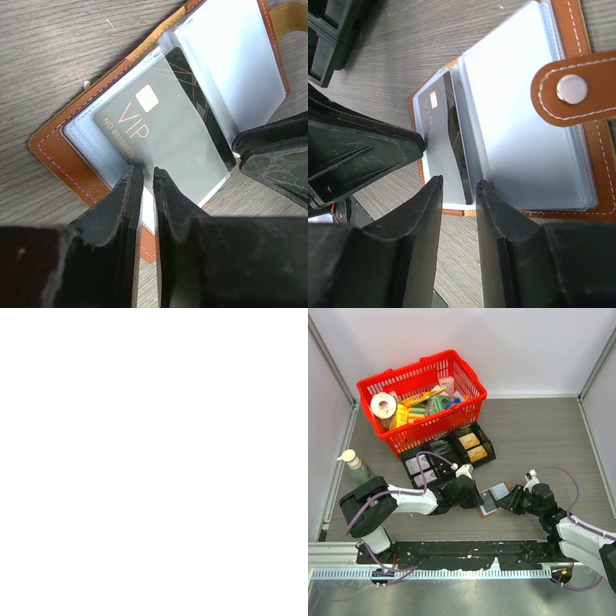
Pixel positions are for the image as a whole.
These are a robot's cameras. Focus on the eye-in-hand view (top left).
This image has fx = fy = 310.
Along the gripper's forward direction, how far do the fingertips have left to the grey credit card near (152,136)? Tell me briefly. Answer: About 0.6 in.
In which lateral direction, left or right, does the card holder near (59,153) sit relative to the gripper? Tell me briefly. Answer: Left, I think.
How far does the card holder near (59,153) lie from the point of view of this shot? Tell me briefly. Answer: Approximately 5.2 in.
